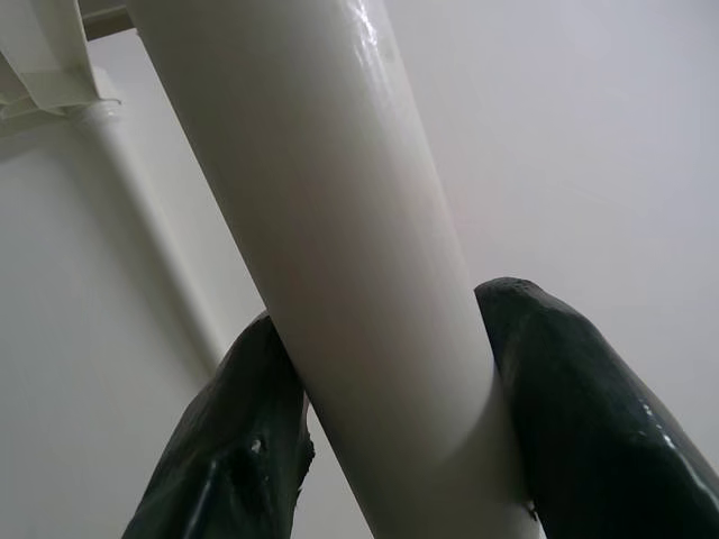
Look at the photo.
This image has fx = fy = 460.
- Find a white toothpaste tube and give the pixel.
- I can't find the white toothpaste tube in this picture.
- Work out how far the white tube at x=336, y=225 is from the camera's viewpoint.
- In this image, the depth of the white tube at x=336, y=225 is roughly 5.9 cm.
